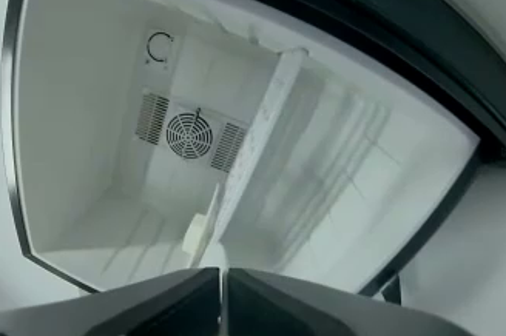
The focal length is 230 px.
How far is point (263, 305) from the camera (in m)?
0.080
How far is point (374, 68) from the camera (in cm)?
13.9
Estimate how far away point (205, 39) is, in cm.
32.7
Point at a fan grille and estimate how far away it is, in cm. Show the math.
Pixel: (188, 133)
Opposite edges: (167, 136), (212, 136)
Size in pixels = 212 - 167 = 45 px
Real size: about 7.7 cm
Distance = focal length * real size / size in pixels = 230 * 7.7 / 45 = 39.4 cm
